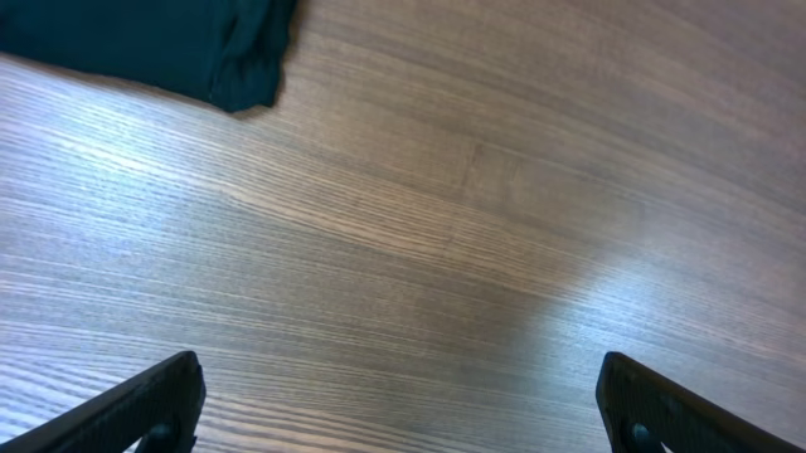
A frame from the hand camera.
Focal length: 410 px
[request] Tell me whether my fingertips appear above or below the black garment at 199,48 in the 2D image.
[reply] below
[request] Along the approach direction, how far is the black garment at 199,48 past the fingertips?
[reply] around 18.8 cm
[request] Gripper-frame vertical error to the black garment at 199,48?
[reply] up 6.2 cm
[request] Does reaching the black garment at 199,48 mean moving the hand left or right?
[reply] left
